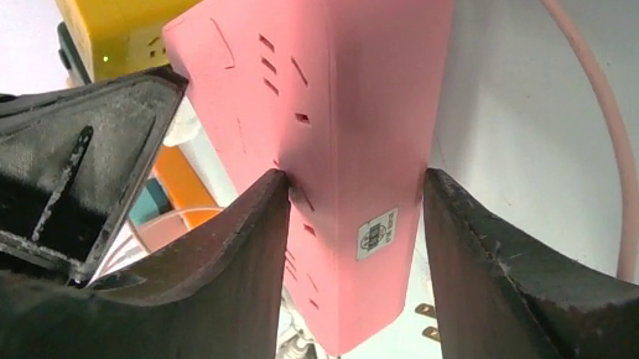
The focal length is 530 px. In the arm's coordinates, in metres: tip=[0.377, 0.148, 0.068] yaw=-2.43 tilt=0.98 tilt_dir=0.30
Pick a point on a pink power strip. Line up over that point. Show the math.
Pink power strip: at (308, 48)
Spot straight below the gripper: (488, 119)
Error right in the image ~ 0.013 m (measured in the arm's xy plane; from this camera angle, the point appears left of the landing spot)
Error up in the image ~ 0.051 m
Image right, in the arm's axes = (cos(yaw), sin(yaw)) = (cos(-2.43), sin(-2.43)) = (-0.757, -0.653)
Image up, in the arm's axes = (-sin(yaw), cos(yaw)) = (0.653, -0.757)
Move = error right * image right + error up * image up = 0.013 * (-0.757, -0.653) + 0.051 * (0.653, -0.757) = (0.023, -0.047) m
Goal = tip + move = (0.377, 0.148) + (0.023, -0.047) = (0.400, 0.101) m
Distance to move = sqrt(0.023**2 + (-0.047)**2) = 0.052 m
Lined up to begin with (within 0.02 m)? 0.052 >= 0.02, so no
